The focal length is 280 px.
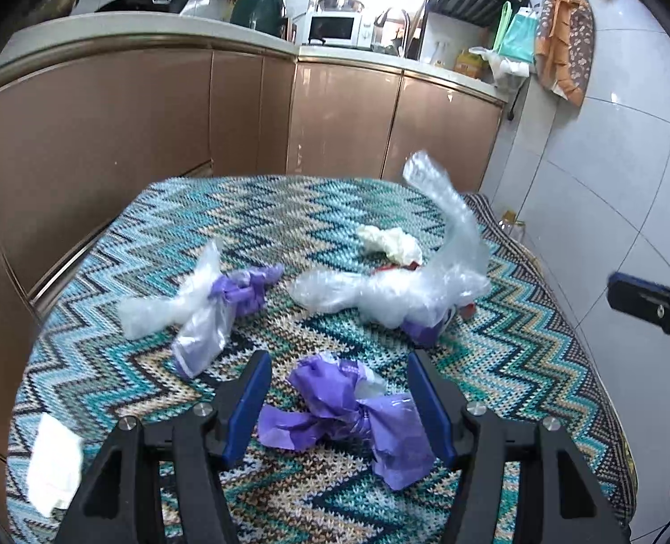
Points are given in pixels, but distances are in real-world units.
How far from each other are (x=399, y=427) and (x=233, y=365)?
0.377 feet

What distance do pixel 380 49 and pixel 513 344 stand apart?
1648 millimetres

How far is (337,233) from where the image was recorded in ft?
1.04

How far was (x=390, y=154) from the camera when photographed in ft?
3.63

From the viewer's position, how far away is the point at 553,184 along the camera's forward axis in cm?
70.5

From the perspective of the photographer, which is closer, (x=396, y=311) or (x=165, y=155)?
(x=396, y=311)

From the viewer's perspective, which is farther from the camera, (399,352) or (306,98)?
(306,98)

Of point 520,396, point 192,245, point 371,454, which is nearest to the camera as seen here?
point 371,454

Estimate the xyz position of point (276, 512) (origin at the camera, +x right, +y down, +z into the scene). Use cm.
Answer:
(-3.2, 12.7, 10.1)

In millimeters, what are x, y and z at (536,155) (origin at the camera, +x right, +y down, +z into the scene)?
(774, -463, 777)

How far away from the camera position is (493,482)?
1.63 inches

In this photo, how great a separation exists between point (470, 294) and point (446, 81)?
1.10 meters

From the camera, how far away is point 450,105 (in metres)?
0.91

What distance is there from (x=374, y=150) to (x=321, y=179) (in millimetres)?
803

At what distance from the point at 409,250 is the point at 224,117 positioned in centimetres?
65.8

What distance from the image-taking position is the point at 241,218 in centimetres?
31.9

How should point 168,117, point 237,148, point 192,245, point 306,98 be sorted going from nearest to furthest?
point 192,245, point 168,117, point 237,148, point 306,98

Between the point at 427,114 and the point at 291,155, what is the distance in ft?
2.09

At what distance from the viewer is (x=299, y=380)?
0.13 metres

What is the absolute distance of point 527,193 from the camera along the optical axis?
88.2cm

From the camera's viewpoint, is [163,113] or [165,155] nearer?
[163,113]

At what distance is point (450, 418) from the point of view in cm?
6.9

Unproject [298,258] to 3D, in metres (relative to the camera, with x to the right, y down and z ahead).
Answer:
(-0.036, -0.013, 0.271)
